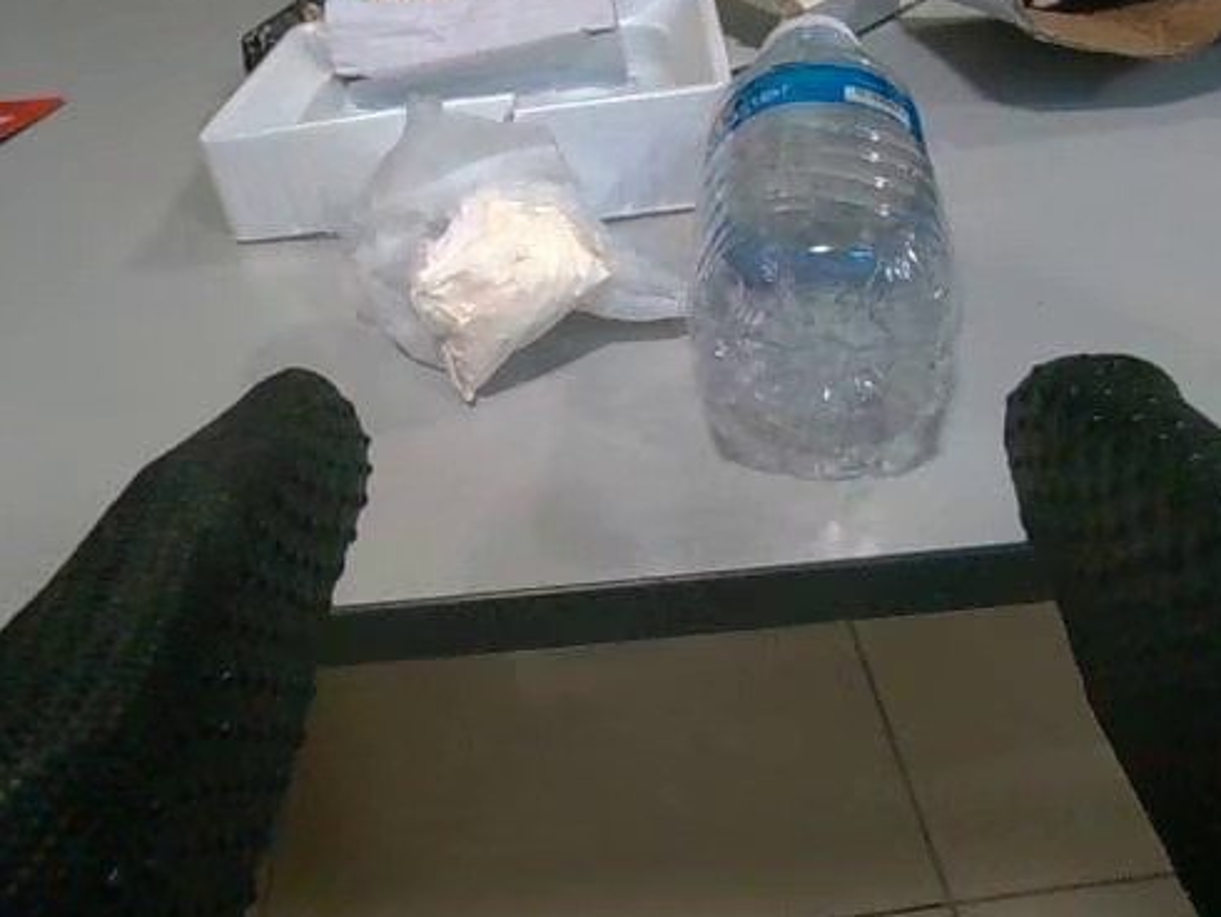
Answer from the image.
- how wide is the bottle at pixel column 826, row 317, more than 10cm? Answer yes or no.
- no
- What's the depth of the bottle at pixel column 826, row 317 in this frame in cm?
- 17.7cm
